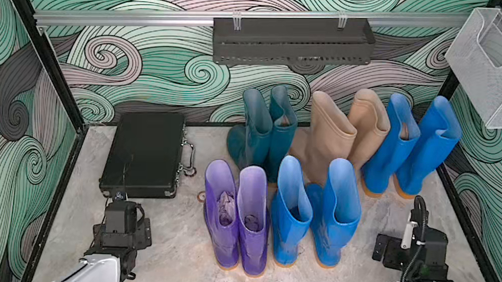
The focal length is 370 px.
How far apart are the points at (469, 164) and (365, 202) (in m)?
0.331
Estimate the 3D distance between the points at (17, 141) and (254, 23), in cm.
68.6
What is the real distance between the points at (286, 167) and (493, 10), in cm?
65.4
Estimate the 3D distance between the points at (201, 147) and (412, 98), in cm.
71.2
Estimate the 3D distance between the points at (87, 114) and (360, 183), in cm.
91.8
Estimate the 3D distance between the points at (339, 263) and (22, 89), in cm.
93.3
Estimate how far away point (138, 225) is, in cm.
84.5
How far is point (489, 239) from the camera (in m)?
0.981
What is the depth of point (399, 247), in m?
0.824
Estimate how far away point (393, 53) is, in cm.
108.3
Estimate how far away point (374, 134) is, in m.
0.868
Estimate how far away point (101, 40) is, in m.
1.043
